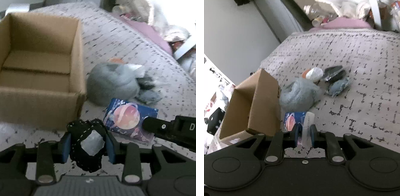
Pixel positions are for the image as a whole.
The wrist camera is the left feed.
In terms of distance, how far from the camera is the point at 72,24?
27.0cm

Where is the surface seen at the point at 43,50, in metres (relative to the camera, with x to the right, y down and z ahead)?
(-0.124, -0.110, 0.309)

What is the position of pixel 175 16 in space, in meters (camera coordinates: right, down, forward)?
(0.556, -0.569, 0.818)

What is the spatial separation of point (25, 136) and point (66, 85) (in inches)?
4.89

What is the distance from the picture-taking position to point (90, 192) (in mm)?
51

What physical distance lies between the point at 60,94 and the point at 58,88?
132 millimetres

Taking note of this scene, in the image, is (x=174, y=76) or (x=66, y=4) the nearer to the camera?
(x=174, y=76)

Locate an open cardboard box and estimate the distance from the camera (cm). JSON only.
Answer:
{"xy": [21, 95], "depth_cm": 13.2}

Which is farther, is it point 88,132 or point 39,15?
point 39,15

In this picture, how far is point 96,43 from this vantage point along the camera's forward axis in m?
0.409

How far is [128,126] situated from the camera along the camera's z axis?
0.636 feet

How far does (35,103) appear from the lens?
14.4 cm

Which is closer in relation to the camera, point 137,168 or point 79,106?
point 137,168

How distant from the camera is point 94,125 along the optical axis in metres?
0.143

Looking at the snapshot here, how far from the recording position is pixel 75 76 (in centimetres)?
20.6

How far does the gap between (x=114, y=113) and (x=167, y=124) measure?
0.277 feet

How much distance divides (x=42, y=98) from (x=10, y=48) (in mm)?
228

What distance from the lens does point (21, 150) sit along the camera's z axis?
0.078 meters
